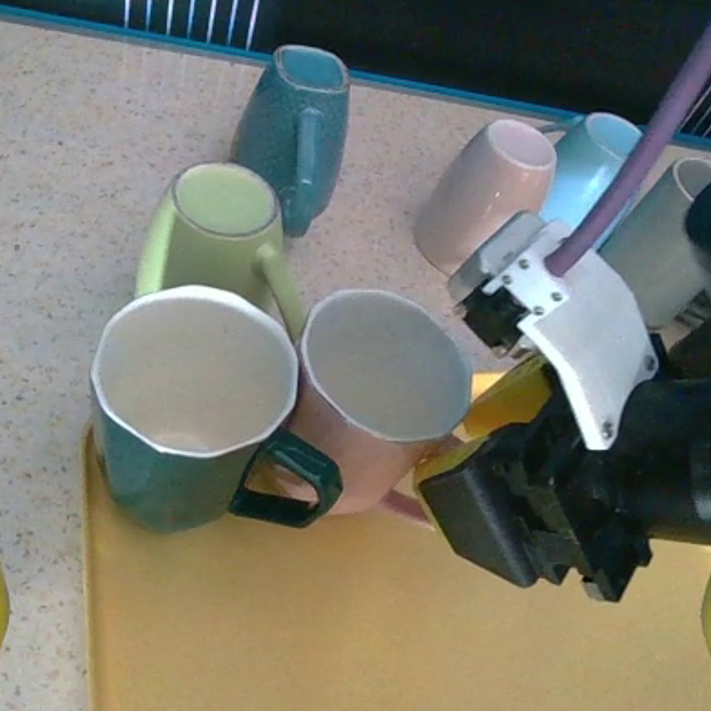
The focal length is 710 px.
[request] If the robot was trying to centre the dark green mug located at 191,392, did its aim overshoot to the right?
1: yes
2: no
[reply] 1
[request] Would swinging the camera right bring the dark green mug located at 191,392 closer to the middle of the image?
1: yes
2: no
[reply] 2
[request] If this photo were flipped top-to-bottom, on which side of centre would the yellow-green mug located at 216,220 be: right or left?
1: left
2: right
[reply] 1
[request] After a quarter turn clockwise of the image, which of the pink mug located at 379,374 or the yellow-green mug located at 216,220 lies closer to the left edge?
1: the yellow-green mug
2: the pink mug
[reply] 2
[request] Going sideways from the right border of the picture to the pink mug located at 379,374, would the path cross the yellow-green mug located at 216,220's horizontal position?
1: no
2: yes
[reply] 1
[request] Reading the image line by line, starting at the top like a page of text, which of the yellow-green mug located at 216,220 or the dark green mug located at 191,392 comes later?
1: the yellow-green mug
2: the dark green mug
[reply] 2
